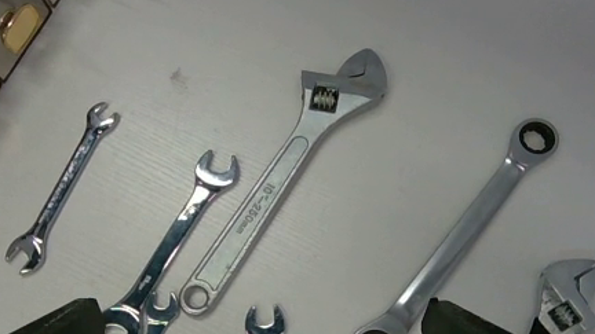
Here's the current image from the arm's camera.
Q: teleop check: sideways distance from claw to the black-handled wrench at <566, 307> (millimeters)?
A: Looks like 210 mm right.
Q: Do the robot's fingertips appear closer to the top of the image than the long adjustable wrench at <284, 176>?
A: No.
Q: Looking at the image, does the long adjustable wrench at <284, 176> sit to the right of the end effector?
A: Yes.
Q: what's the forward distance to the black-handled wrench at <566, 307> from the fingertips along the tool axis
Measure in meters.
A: Roughly 0.124 m.
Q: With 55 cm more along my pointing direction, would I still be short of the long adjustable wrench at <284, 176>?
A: No.
